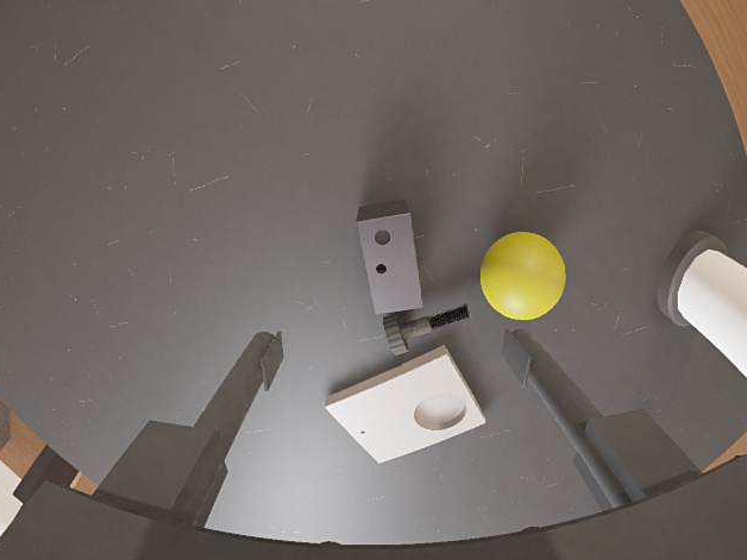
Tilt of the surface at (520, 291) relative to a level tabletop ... 25°
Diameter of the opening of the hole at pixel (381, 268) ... 6 millimeters
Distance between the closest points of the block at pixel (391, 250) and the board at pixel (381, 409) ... 60 millimeters
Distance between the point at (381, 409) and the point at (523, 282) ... 165 millimeters
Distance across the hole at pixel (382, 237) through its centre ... 9 millimeters
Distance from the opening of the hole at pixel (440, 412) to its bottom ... 9 millimeters
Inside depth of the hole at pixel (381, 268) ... 8 millimeters
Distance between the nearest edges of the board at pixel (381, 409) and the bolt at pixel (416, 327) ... 22 millimeters
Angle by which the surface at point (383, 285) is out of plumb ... 90°
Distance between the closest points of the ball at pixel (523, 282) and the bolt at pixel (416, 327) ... 16 millimeters
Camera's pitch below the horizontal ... 65°
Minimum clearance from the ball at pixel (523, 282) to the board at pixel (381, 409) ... 57 millimeters
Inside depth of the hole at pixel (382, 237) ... 5 millimeters
